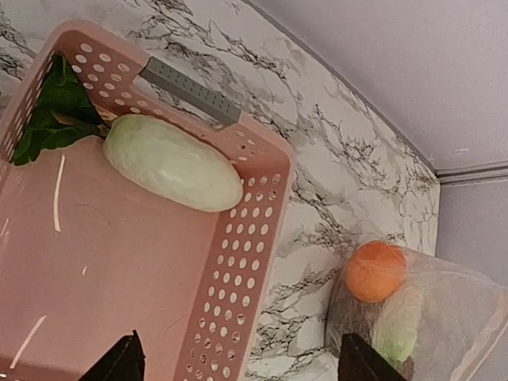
Which side of the leafy green food at pixel (65, 116), left or right from the camera's view, is nearer to the white oblong food at pixel (152, 151) for a hand to reach in?
Answer:
Right
Between saying the white oblong food at pixel (152, 151) is on the photo's right and saying it is on the photo's left, which is the mistake, the first or the second?
Answer:
The first
